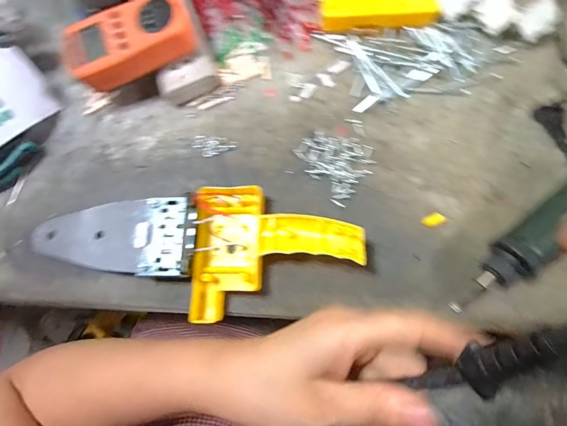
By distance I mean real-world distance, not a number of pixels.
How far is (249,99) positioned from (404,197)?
0.672 feet

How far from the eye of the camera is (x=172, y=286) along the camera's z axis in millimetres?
320

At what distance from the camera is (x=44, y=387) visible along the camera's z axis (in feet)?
0.781

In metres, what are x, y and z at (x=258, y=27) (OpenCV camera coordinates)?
(-0.030, -0.223, 0.388)

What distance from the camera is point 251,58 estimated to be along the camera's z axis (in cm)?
38.3

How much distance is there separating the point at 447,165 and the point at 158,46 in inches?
12.69

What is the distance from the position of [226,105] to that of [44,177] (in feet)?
0.691

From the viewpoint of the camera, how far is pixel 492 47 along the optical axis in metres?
0.377

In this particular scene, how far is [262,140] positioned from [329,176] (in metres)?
0.086

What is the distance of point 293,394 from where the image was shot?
0.161 metres

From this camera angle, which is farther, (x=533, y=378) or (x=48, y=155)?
(x=48, y=155)

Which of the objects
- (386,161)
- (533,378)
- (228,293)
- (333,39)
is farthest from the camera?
(333,39)

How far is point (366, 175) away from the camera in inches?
13.41

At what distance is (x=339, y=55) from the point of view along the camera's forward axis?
0.382 m

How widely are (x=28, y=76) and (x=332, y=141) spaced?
1.093 feet

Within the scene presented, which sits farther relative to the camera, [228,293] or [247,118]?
[247,118]

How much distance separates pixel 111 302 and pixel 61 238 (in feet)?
0.264

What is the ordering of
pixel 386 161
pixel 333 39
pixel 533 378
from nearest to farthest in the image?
pixel 533 378
pixel 386 161
pixel 333 39

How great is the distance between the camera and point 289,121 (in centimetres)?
36.3

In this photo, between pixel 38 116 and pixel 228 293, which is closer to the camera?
pixel 228 293

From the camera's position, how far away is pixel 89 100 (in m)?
0.366

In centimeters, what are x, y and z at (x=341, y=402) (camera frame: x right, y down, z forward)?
(2.8, 9.3, 15.8)

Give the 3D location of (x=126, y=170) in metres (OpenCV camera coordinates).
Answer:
(-0.168, -0.045, 0.345)
